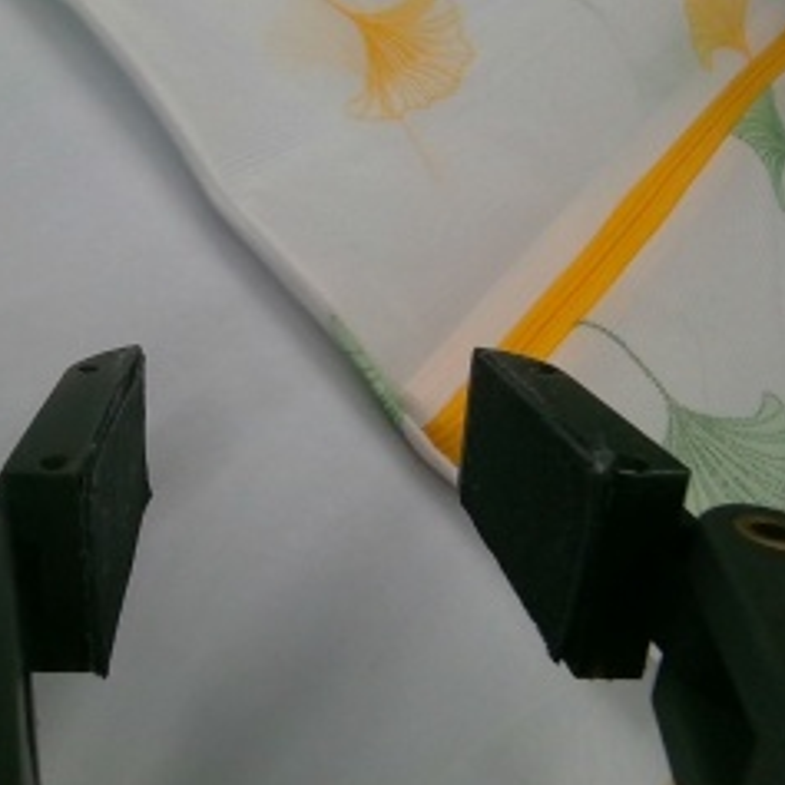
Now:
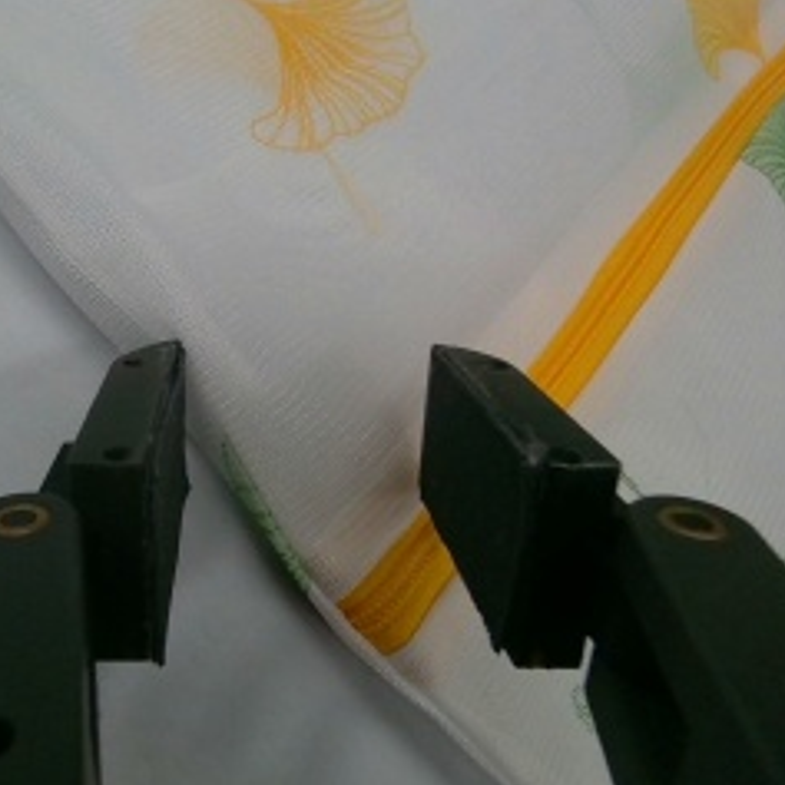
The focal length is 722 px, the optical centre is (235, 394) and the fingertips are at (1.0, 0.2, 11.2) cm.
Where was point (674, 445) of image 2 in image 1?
[672, 340]
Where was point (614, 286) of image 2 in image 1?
[625, 229]
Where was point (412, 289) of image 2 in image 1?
[465, 225]
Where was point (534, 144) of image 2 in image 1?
[559, 119]
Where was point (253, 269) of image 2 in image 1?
[347, 207]
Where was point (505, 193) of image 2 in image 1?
[536, 157]
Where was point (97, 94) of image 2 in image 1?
[235, 79]
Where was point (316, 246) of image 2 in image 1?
[392, 191]
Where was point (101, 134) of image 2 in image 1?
[238, 108]
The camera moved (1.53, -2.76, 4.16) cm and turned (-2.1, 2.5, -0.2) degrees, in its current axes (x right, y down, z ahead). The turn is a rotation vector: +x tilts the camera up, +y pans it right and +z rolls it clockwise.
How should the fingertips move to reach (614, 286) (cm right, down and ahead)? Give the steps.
Same point in image 1: (625, 229)
Lens distortion: small
With the camera's turn undone = (625, 229) rotated by (2.1, -2.5, 0.2) degrees = (589, 206)
Parallax in y = 206 - 286 = -80 px
Pixels from centre = 206 - 394 = -188 px
Depth = (focal length · move down - pixels from centre · move ahead) / parallax = (722 · (-2.76) - (-188) · 4.16) / (-80) = (-1992.72 - (-782.08)) / (-80) = -1210.64 / (-80) = 15.1 cm
Right of the camera = (x - centre x) · depth / focal length = (614 - 235) · 15.1 / 722 = 7.9 cm
Down from the camera = (y - centre y) · depth / focal length = (286 - 394) · 15.1 / 722 = -2.3 cm
From the fingertips = (right, down, depth) - fingertips = (7.9, -2.3, 15.1) - (1.0, 0.2, 11.2) = (6.9, -2.5, 3.9) cm
Would closing now pinch that exact spot? no
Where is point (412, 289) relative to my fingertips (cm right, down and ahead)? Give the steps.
Same point in image 1: (465, 225)
Lens distortion: small
With the camera's turn undone = (465, 225) rotated by (2.1, -2.5, 0.2) degrees = (433, 200)
Parallax in y = 200 - 289 = -89 px
Pixels from centre = 200 - 394 = -194 px
Depth = (focal length · move down - pixels from centre · move ahead) / parallax = (722 · (-2.76) - (-194) · 4.16) / (-89) = (-1992.72 - (-807.04)) / (-89) = -1185.68 / (-89) = 13.3 cm
Right of the camera = (x - centre x) · depth / focal length = (412 - 235) · 13.3 / 722 = 3.3 cm
Down from the camera = (y - centre y) · depth / focal length = (289 - 394) · 13.3 / 722 = -1.9 cm
From the fingertips = (right, down, depth) - fingertips = (3.3, -1.9, 13.3) - (1.0, 0.2, 11.2) = (2.3, -2.1, 2.1) cm
Would closing now pinch that exact spot? no
